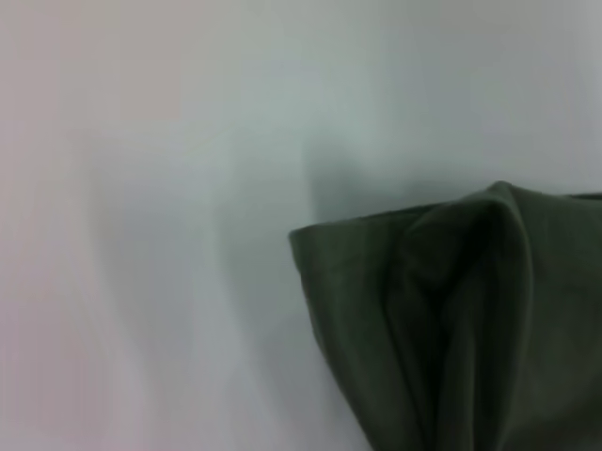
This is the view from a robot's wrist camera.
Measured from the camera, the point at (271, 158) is 247mm away.
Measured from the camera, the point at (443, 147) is 275mm away.
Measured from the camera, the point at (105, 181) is 223mm away.
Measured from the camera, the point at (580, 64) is 306mm away.
